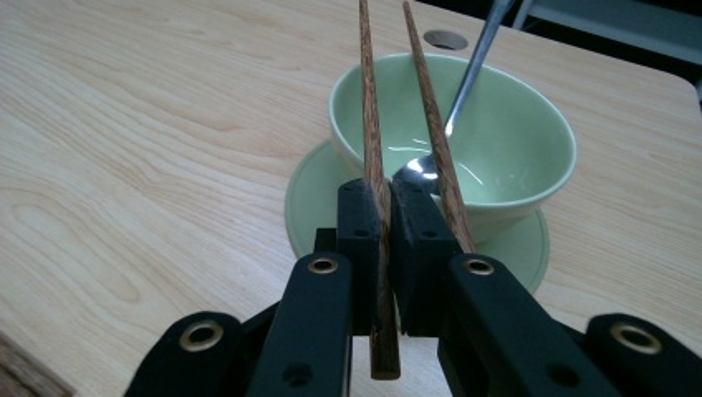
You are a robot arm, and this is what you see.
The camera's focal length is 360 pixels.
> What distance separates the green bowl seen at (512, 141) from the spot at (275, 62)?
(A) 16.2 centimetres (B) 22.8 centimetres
B
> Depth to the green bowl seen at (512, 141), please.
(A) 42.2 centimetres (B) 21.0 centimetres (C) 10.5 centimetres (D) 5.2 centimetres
B
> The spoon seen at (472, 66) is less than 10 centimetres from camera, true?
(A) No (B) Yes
A
